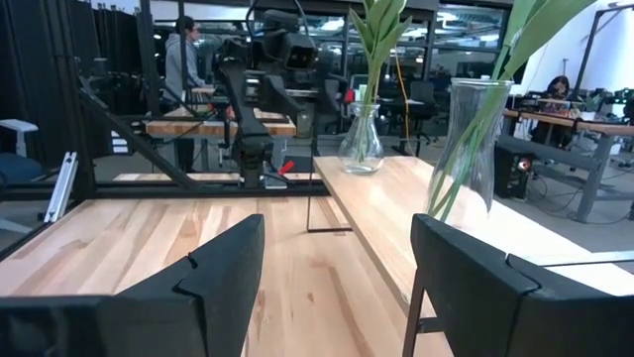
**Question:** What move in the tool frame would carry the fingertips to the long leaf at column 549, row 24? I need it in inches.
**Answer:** 5.8 in to the right, 3.0 in up and 5.6 in forward.

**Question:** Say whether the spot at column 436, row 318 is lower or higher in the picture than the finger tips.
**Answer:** Lower.

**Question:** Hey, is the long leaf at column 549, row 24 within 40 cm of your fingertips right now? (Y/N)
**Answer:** Y.

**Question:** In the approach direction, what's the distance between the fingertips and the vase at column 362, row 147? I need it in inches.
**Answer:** About 14.4 in.

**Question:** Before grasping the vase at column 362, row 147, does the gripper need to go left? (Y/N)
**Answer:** N.

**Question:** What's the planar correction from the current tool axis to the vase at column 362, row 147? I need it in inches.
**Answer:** 2.3 in to the right and 2.9 in down.

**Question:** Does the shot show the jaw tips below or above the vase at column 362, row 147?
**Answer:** Below.

